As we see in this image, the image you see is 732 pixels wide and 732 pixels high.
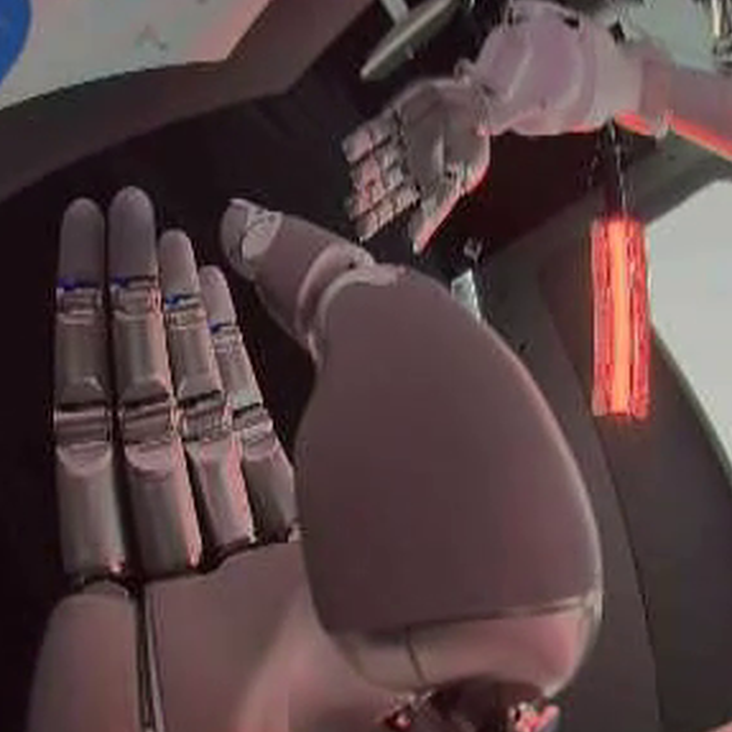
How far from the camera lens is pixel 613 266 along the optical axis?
0.657m

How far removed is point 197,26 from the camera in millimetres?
210

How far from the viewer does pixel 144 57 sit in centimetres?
18.2

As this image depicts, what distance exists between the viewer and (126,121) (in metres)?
0.246

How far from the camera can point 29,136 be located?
0.140 metres

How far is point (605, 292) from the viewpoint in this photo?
26.73 inches

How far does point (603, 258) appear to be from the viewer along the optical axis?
681 mm

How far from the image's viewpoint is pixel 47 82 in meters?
0.115
